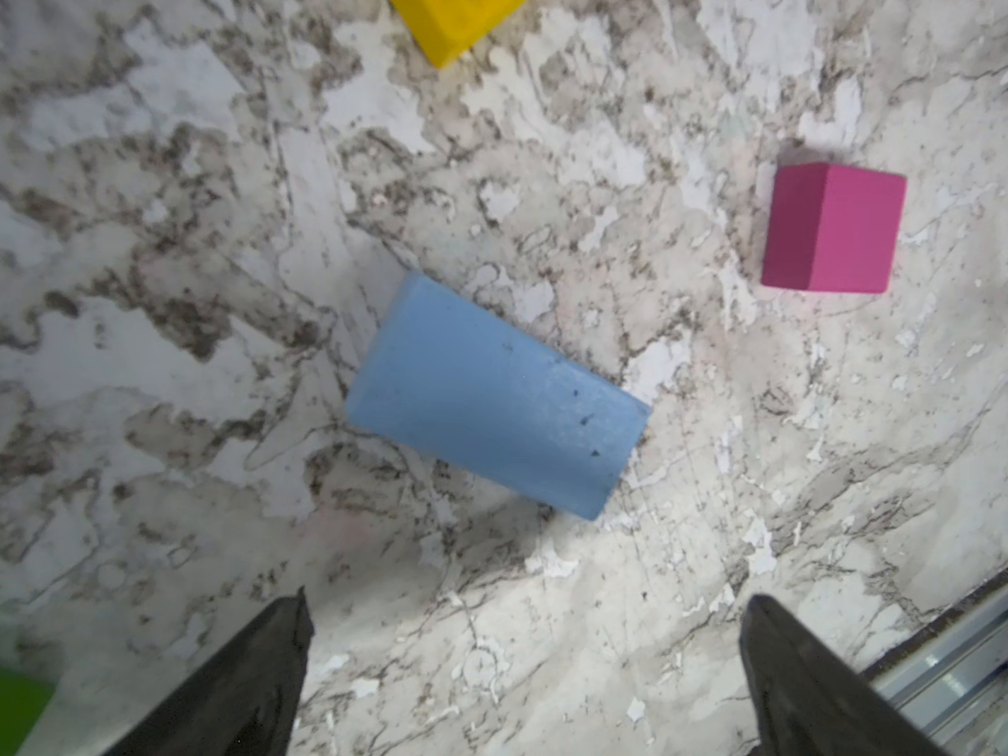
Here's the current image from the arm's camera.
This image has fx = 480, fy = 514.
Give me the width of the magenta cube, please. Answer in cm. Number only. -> 3.3
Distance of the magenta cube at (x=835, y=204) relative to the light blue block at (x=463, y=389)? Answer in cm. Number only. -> 10.1
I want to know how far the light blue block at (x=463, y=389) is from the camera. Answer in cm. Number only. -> 9.4
